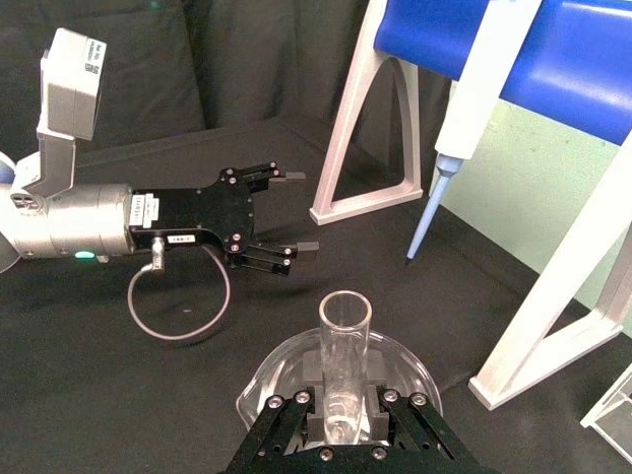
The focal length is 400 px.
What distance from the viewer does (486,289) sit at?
1.402 feet

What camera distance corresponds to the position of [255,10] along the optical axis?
0.653m

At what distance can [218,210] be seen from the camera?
32.7 cm

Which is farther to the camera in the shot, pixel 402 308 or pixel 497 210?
pixel 497 210

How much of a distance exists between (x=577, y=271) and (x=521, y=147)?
0.560m

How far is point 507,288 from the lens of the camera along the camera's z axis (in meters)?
0.429

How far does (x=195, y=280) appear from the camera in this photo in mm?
418

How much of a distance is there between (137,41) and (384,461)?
26.15 inches

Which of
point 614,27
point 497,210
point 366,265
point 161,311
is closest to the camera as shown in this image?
point 614,27

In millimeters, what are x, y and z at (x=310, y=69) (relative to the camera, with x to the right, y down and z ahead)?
(-11, -312, 743)

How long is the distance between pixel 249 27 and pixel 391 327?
0.551m

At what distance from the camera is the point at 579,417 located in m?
0.315

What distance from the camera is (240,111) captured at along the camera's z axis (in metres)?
0.749

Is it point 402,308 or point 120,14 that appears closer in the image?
point 402,308

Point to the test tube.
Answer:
[343, 335]

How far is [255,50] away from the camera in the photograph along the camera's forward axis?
27.24 inches

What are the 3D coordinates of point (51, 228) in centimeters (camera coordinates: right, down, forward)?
(-19.1, -0.6, 28.5)

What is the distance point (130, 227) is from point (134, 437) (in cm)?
15.7
